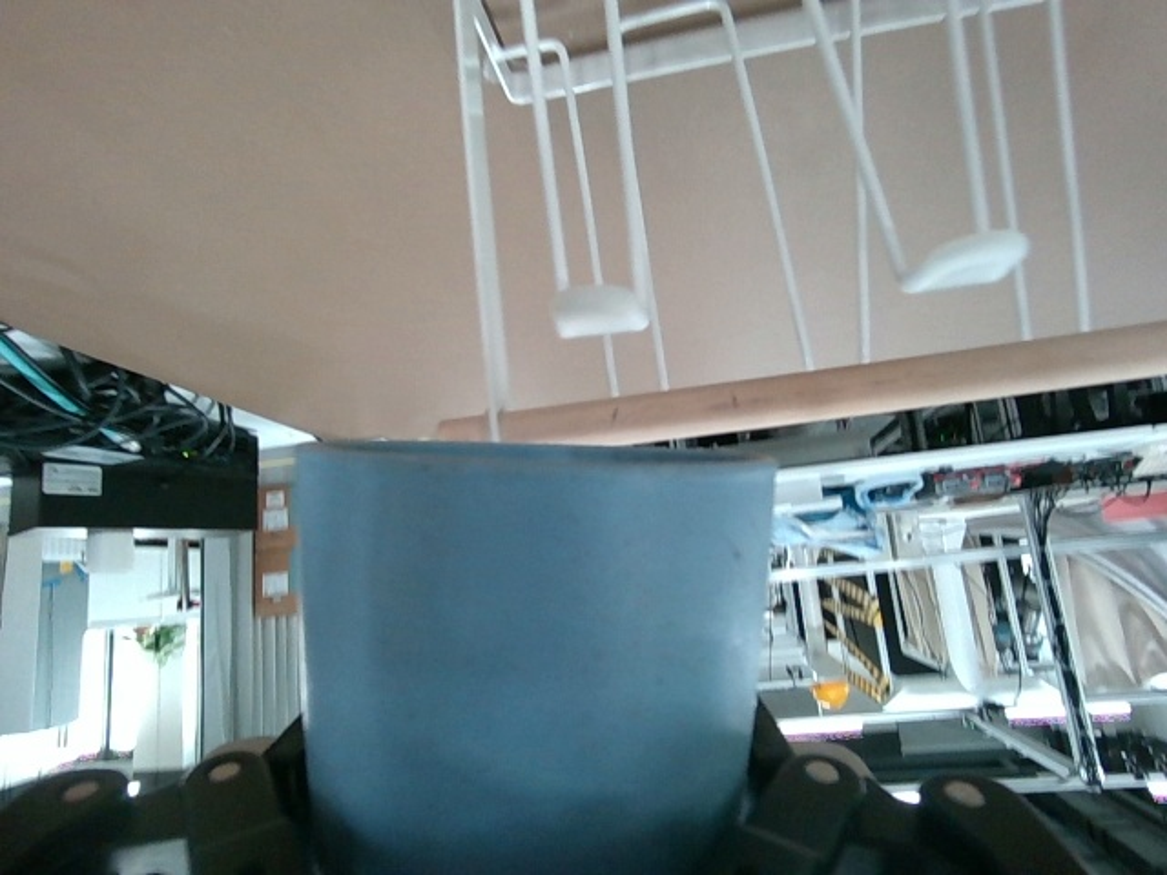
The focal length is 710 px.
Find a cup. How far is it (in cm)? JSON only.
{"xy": [529, 657], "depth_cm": 8.4}
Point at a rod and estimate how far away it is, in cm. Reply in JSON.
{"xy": [876, 387], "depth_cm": 18.3}
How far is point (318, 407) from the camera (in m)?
0.75
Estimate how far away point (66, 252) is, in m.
0.40
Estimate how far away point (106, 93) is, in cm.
28.8
